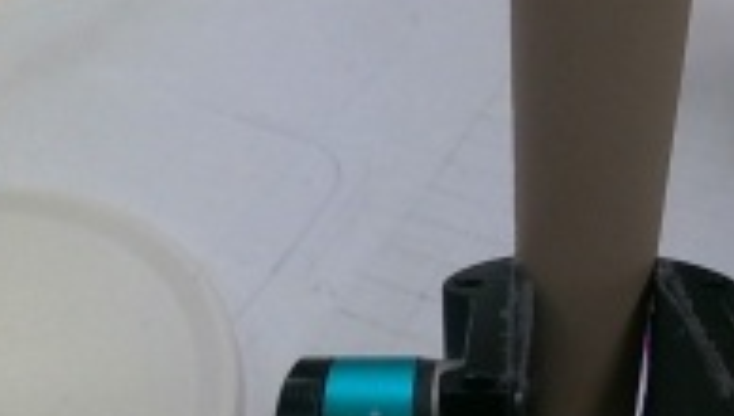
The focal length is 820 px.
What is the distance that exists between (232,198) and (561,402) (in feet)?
0.867

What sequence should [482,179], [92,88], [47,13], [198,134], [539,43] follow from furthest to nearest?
[47,13], [92,88], [198,134], [482,179], [539,43]

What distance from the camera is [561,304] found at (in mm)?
93

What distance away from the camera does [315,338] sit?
0.972ft

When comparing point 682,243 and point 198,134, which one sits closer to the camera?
point 682,243

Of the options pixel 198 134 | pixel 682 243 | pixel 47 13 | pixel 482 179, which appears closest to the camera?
pixel 682 243

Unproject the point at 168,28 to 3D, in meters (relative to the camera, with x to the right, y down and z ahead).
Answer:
(-0.098, -0.090, 0.453)

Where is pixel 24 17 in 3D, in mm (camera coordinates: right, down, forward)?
(-169, -95, 461)

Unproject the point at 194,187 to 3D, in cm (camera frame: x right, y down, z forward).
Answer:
(-6.9, -0.8, 36.0)

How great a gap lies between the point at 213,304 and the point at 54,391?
0.056 metres

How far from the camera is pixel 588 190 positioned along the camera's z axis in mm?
84

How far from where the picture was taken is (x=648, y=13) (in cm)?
7.5

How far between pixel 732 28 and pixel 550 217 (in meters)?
0.434

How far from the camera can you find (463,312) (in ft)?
0.312

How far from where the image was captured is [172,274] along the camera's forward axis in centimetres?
30.7

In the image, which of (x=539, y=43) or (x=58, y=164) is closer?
(x=539, y=43)

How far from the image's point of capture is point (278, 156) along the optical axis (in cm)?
37.4

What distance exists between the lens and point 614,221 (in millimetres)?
86

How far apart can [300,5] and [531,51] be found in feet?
1.333

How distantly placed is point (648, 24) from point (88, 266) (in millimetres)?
268

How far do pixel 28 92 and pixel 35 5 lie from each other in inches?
3.17

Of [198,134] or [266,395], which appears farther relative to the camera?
[198,134]

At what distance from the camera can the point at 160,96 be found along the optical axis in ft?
1.343
